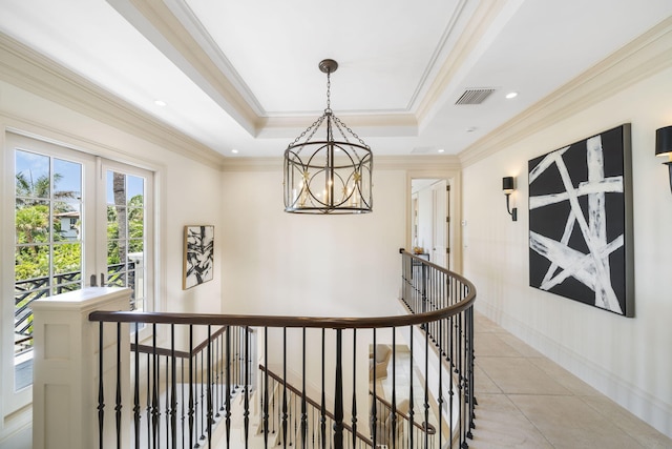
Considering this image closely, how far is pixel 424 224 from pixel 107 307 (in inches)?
301

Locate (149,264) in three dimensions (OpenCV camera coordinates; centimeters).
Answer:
(-232, 50, 338)

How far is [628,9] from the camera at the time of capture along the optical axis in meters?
1.58

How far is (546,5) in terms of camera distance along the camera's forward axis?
1540 mm

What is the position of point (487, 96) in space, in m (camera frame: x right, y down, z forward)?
(1.44, -1.22, 2.58)

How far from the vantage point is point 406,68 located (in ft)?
8.77

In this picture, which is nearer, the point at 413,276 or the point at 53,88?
the point at 53,88

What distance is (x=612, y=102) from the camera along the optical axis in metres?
2.10

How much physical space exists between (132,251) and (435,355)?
11.8 feet

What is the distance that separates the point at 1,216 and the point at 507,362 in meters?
4.30

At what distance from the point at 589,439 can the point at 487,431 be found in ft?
2.02

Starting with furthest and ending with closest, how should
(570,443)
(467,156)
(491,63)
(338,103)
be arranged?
1. (467,156)
2. (338,103)
3. (491,63)
4. (570,443)

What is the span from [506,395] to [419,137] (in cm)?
304

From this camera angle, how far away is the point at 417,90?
3090 mm

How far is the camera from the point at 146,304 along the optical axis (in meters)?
3.35

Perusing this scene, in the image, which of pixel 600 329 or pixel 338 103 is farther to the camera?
pixel 338 103

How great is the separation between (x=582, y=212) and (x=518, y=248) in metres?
0.97

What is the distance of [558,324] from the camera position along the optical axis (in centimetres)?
262

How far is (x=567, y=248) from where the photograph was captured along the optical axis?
8.00 feet

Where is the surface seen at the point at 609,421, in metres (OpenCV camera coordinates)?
(1.92, 1.38, 1.90)

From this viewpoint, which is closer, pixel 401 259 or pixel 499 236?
pixel 499 236

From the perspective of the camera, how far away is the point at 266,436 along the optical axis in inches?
56.6

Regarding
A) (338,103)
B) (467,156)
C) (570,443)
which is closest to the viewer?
(570,443)
